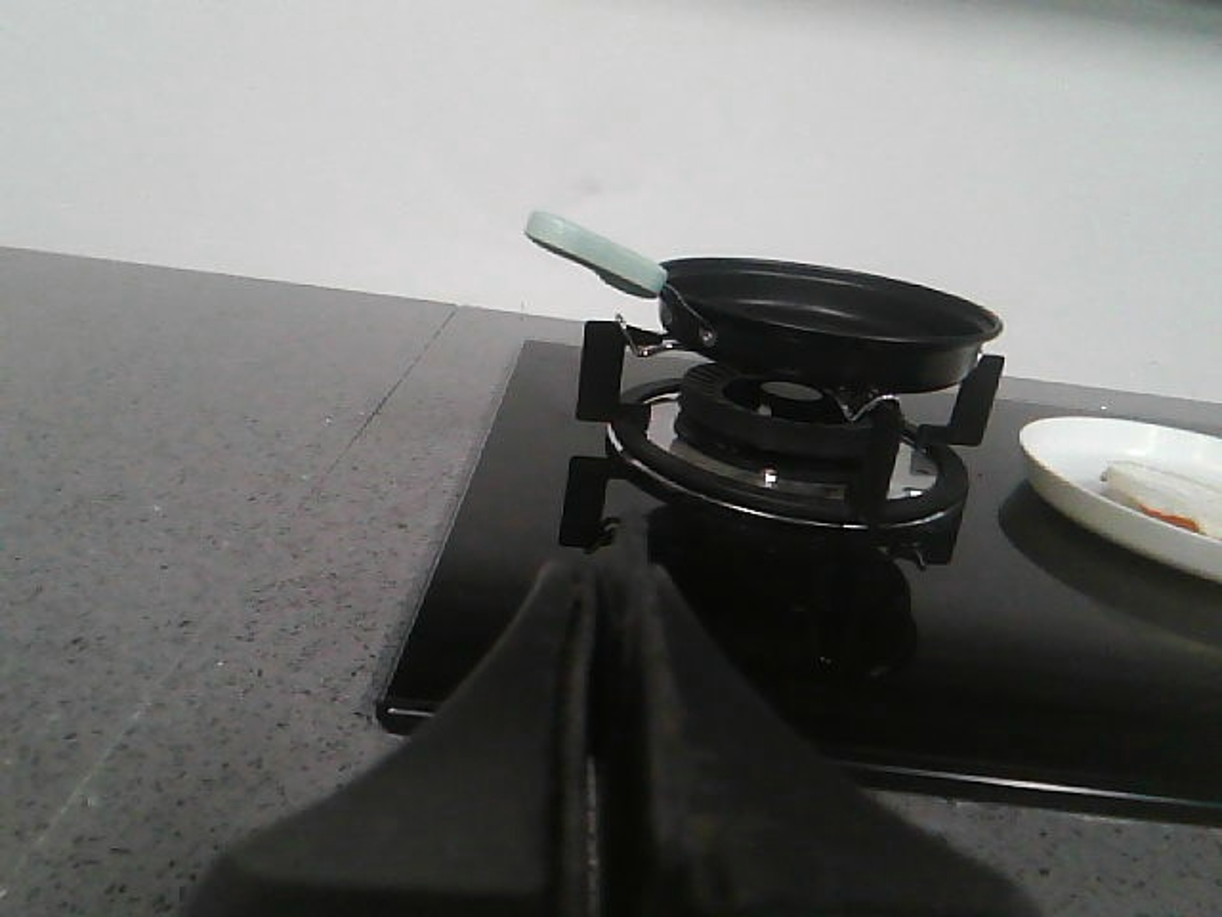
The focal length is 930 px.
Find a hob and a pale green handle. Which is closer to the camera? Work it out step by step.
Hob: pixel (506, 593), depth ≈ 31.8 cm
Pale green handle: pixel (596, 251), depth ≈ 36.0 cm
Depths: 31.8 < 36.0
Answer: hob
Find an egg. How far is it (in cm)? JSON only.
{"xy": [1165, 490], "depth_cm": 45.9}
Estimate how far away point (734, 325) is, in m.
0.385
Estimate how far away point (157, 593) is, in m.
0.296
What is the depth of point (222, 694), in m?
0.254
